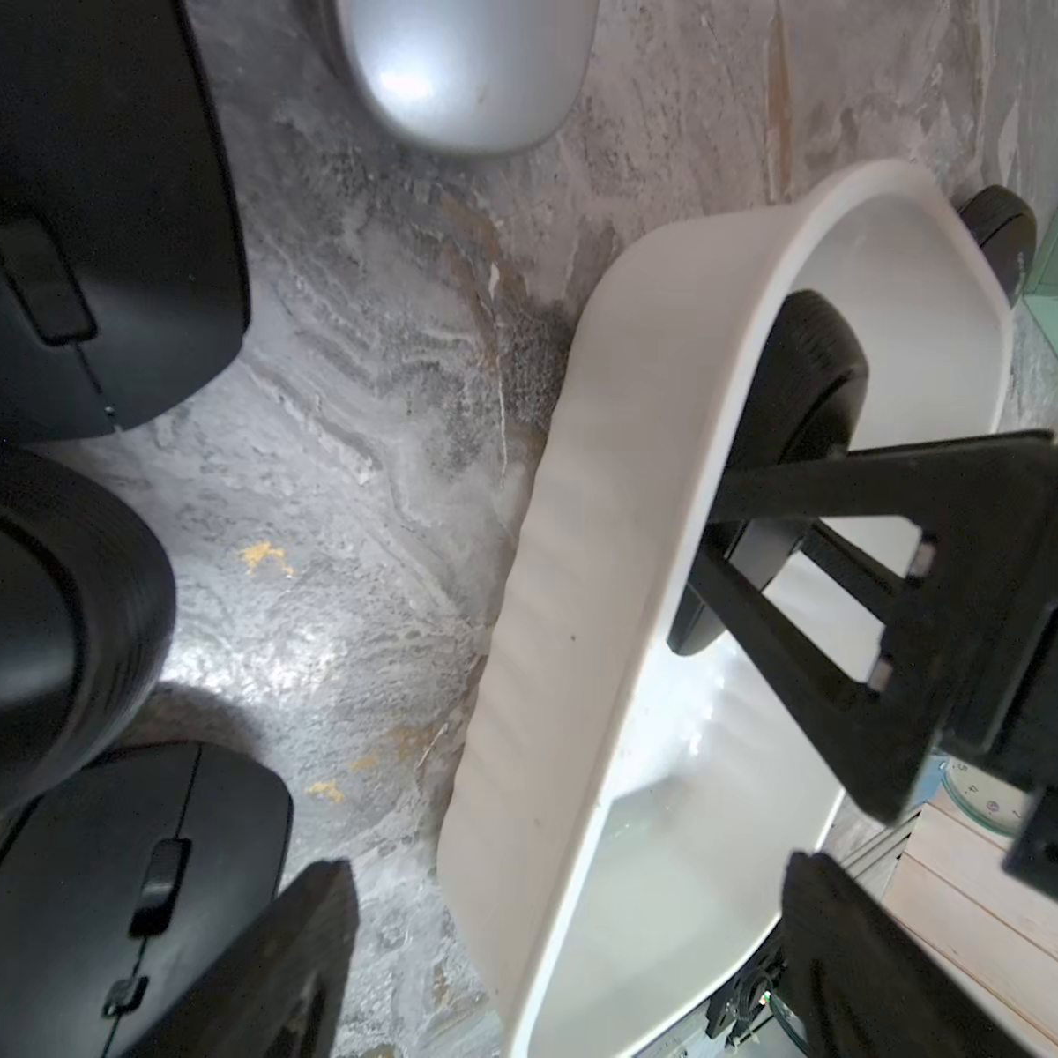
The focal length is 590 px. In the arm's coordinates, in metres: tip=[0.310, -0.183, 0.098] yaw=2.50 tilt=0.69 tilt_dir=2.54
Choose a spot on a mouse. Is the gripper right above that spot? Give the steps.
Mouse: at (463, 75)
Where the gripper would land: (362, 637)
Offset right in the image ≈ 0.029 m
Offset up in the image ≈ 0.112 m
Image right, in the arm's axes = (cos(yaw), sin(yaw)) = (cos(2.50), sin(2.50)) = (-0.801, 0.598)
Image up, in the arm's axes = (-sin(yaw), cos(yaw)) = (-0.598, -0.801)
Move = offset right × image right + offset up × image up = 0.029 × (-0.801, 0.598) + 0.112 × (-0.598, -0.801) = (-0.090, -0.072) m
New position = tip + move = (0.310, -0.183) + (-0.090, -0.072) = (0.220, -0.255) m
Distance to move = √((-0.090)² + (-0.072)²) = 0.115 m
Lined up (within 0.02 m)? 0.115 ≥ 0.02, so no
